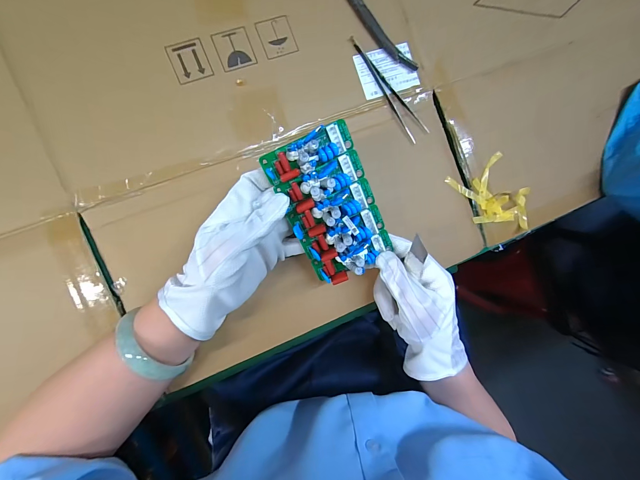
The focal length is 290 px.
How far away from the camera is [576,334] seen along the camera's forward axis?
2.080 feet

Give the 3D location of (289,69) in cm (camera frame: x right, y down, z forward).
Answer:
(-3.3, -18.4, 31.0)

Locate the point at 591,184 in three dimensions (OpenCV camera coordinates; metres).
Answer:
(0.354, -0.072, 0.375)

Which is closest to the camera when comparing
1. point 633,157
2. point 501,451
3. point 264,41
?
point 501,451

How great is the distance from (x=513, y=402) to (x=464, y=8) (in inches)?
65.99

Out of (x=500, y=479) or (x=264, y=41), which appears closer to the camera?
(x=500, y=479)

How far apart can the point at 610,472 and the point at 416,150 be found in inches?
72.56

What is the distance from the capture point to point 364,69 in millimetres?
322

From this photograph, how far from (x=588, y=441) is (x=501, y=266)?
1163mm

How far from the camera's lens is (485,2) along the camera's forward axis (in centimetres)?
34.5

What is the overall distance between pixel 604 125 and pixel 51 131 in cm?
63.4

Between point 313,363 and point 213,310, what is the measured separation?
202mm

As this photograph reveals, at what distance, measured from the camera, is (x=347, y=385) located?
0.378 metres

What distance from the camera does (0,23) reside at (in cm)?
26.6

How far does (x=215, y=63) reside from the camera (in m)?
0.295

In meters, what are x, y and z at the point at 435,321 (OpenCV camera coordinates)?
(0.103, 0.073, 0.256)

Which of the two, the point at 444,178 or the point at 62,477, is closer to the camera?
the point at 62,477

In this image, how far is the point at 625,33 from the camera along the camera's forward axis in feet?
1.236

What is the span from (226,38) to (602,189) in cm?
49.0

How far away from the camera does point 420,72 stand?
336mm

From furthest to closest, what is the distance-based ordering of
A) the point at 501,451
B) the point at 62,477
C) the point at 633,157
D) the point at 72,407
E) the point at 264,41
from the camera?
the point at 633,157, the point at 264,41, the point at 501,451, the point at 72,407, the point at 62,477

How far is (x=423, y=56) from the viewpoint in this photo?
335mm

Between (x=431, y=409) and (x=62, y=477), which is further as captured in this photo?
(x=431, y=409)
